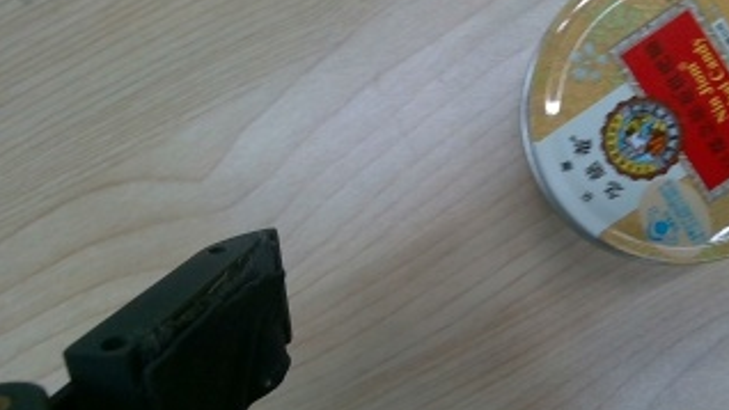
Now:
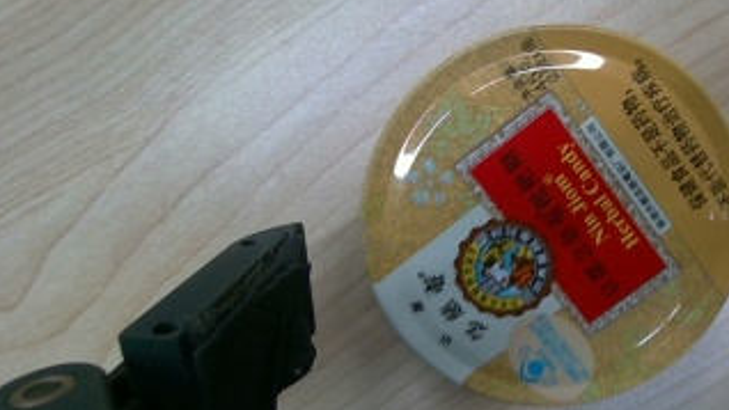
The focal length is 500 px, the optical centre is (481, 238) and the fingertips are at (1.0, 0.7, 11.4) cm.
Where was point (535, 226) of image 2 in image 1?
[669, 103]
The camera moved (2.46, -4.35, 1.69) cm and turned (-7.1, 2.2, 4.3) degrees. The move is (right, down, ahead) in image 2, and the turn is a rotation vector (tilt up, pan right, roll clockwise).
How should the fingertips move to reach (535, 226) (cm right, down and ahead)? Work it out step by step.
In image 1: (669, 103)
Lens distortion: small
Without the rotation = (669, 103) rotated by (7.1, -2.2, -4.3) degrees = (642, 23)
Parallax in y = 23 − 226 = -203 px
Pixels from centre = 23 − 238 = -215 px
Depth = (focal length × move down − pixels from centre × move ahead) ÷ parallax = (500 × (-4.35) − (-215) × 1.69) ÷ (-203) = (-2175 − (-363.35)) ÷ (-203) = -1811.65 ÷ (-203) = 8.9 cm
Right of the camera = (x − centre x) × depth ÷ focal length = (535 − 481) × 8.9 ÷ 500 = 1.0 cm
Down from the camera = (y − centre y) × depth ÷ focal length = (226 − 238) × 8.9 ÷ 500 = -0.2 cm
Offset = (right, down, depth) − fingertips = (1.0, -0.2, 8.9) − (1.0, 0.7, 11.4) = (0.0, -0.9, -2.5) cm
Would closing now pinch that exact spot? maybe
